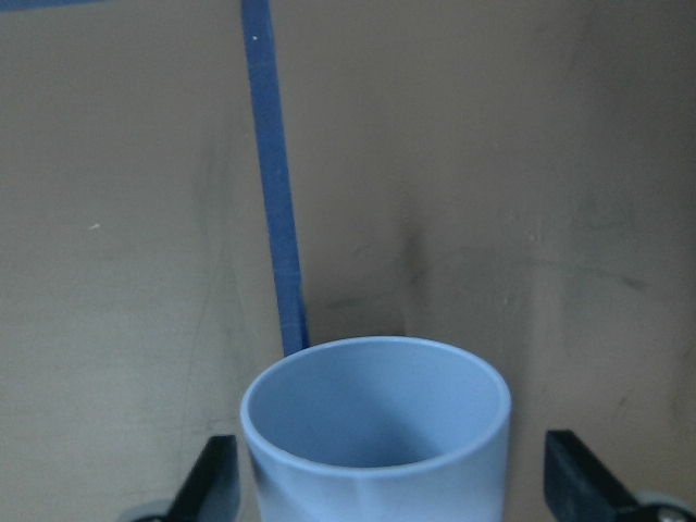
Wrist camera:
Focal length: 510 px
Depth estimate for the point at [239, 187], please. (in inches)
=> 7.0in.
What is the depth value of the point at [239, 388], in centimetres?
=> 19.1cm.
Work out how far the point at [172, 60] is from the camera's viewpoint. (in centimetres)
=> 17.1cm.
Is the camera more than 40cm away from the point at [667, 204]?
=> No.
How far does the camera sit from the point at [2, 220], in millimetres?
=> 177mm.
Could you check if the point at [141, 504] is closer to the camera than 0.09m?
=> No.
